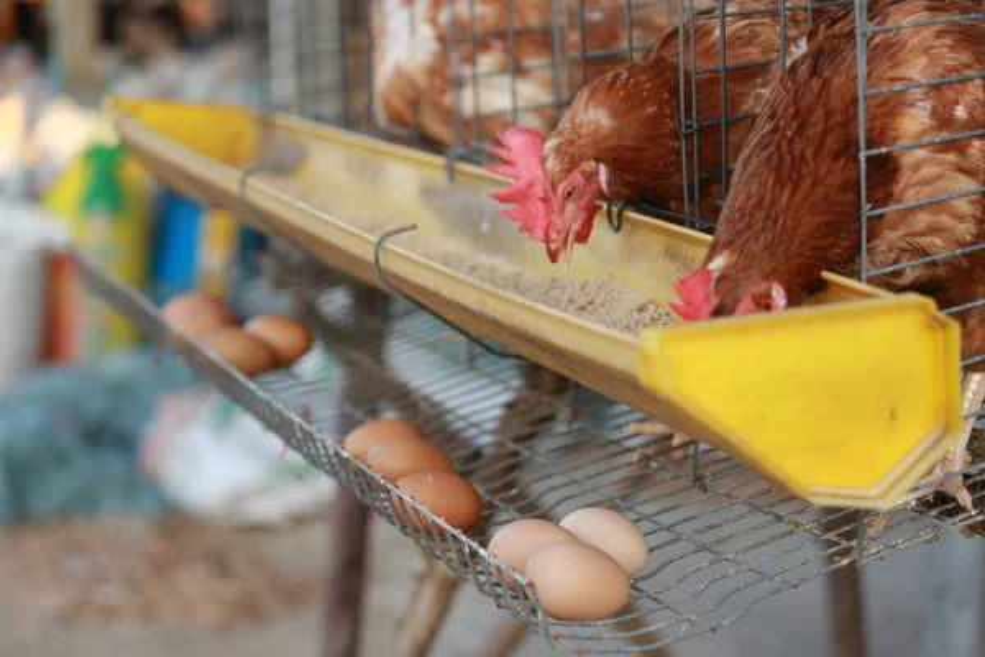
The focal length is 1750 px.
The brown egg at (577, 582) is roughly four centimetres across.
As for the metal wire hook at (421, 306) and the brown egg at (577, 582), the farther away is the metal wire hook.
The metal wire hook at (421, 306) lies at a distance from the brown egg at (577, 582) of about twenty-nine centimetres.
